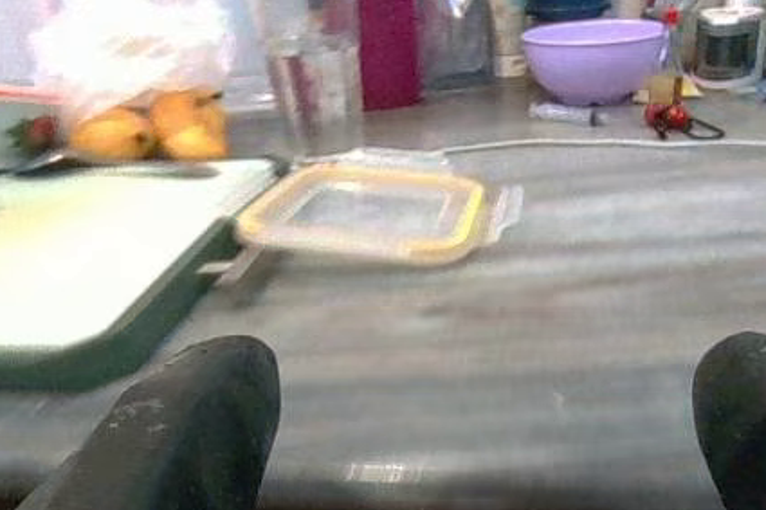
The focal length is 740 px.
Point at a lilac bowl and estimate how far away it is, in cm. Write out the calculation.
Location: (588, 63)
Edges: (530, 66), (663, 56)
Apparent size = √((663 − 530)² + (66 − 56)²) = 133 px
Actual size ≈ 12.0 cm
Depth = focal length × actual size ÷ apparent size = 740 × 12.0 ÷ 133 = 66.8 cm
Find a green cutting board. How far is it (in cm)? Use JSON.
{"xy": [47, 282], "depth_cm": 37.7}
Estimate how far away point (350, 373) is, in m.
0.316
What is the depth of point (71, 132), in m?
0.575
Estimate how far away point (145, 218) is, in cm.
45.3
